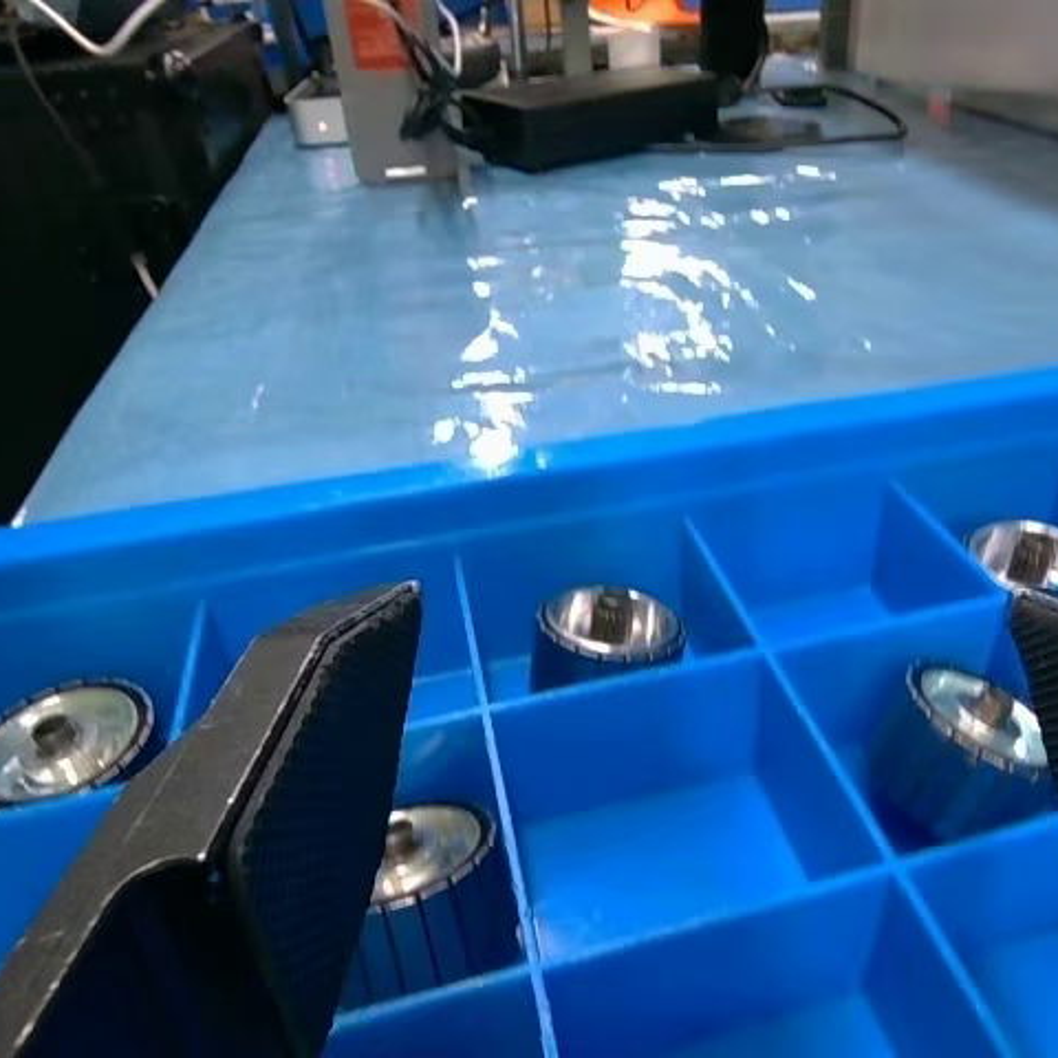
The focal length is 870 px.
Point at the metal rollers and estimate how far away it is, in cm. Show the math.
Position in the image: (605, 624)
Opposite edges: (532, 645), (674, 613)
Apparent size = √((674 - 532)² + (645 - 613)²) = 146 px
Actual size ≈ 3.1 cm
Depth = focal length · actual size / apparent size = 870 · 3.1 / 146 = 18.5 cm
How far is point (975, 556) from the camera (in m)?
0.21
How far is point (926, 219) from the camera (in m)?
0.58
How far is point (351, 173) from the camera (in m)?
0.75
